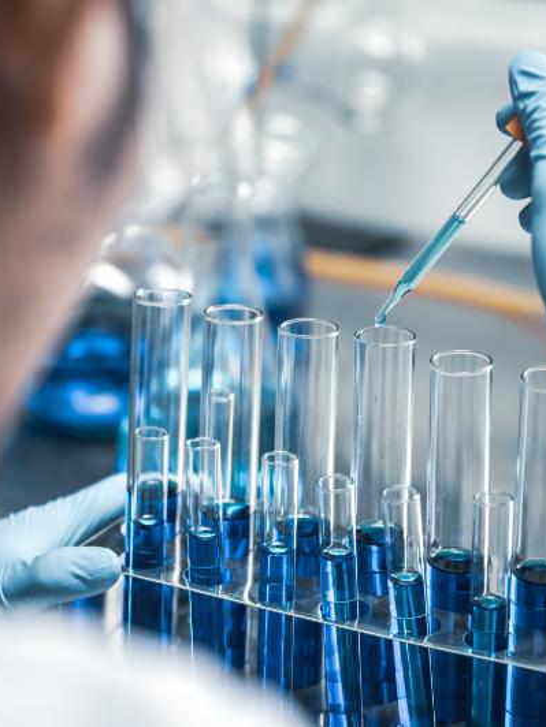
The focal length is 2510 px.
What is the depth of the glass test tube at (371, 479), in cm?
86.3
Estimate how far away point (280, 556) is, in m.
0.87
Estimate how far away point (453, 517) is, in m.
0.85
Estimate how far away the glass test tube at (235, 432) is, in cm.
89.1
